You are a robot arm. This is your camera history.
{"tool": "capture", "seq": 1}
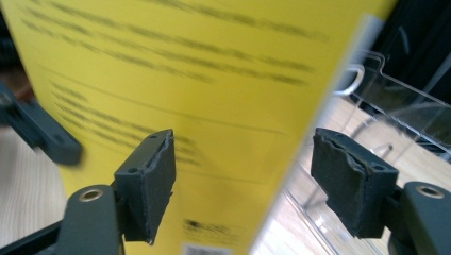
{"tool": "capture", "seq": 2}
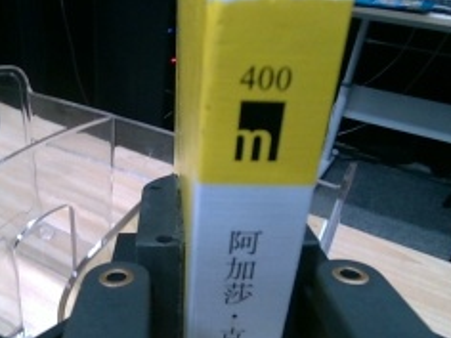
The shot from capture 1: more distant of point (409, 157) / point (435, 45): point (435, 45)
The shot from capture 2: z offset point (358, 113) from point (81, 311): 171.8cm
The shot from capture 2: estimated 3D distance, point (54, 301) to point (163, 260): 25.0cm
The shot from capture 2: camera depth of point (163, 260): 7.5cm
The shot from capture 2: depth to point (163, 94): 159.5cm
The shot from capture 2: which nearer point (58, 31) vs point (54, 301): point (54, 301)
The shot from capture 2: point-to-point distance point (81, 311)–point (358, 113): 182.3cm
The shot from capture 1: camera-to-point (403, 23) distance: 129.2cm
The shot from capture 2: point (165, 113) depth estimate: 164.5cm
